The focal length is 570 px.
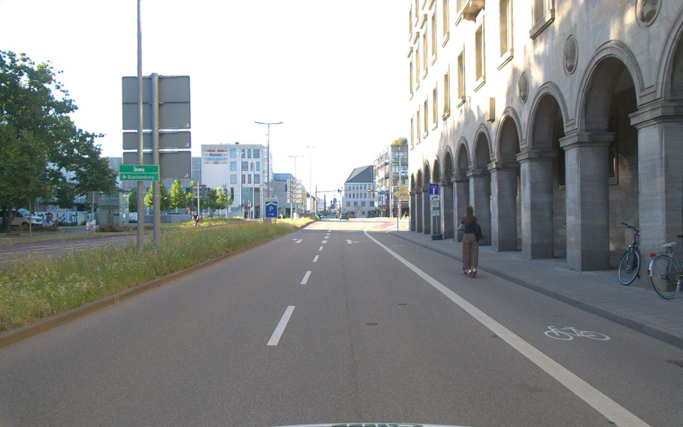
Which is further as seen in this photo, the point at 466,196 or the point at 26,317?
the point at 466,196

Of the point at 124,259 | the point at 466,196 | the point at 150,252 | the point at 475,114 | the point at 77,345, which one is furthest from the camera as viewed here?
the point at 466,196

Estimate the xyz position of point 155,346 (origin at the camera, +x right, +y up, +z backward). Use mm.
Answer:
(-2187, -1491, -6569)

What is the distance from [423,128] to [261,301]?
99.7 ft

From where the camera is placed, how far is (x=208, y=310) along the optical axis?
8.97 m

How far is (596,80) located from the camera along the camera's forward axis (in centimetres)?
1344

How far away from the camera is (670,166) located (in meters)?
10.4

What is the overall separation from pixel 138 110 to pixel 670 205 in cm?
1388

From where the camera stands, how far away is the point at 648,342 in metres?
7.10

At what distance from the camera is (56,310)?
26.3 feet

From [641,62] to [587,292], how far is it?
4445 mm

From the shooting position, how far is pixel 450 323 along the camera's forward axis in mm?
8239

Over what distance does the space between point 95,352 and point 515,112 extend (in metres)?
15.9

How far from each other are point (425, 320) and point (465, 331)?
2.85 ft

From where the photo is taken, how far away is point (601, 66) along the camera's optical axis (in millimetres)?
13101

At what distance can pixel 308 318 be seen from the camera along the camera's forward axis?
27.5 ft

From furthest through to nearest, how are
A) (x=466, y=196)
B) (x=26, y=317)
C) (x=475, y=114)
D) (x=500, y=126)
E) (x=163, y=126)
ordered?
(x=466, y=196) → (x=475, y=114) → (x=500, y=126) → (x=163, y=126) → (x=26, y=317)

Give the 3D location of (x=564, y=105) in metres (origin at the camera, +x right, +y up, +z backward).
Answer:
(6.28, 2.87, -16.58)

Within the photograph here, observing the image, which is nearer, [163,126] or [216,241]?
[163,126]

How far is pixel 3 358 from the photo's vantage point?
19.3 ft

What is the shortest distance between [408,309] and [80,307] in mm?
4993

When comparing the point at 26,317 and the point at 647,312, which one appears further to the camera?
the point at 647,312

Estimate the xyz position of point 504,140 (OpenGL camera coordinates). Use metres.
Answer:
(5.78, 2.44, -21.06)
